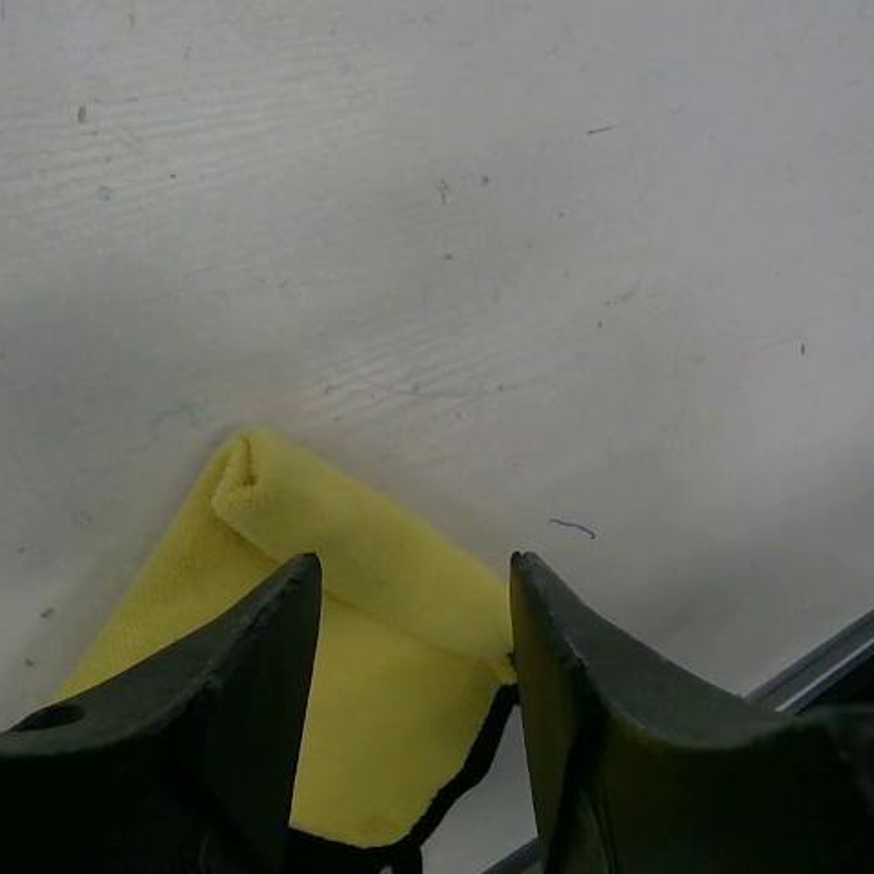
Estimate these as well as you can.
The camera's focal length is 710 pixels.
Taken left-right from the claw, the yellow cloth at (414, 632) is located 0.6 cm to the left.
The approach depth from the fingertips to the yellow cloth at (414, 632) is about 3.0 cm.
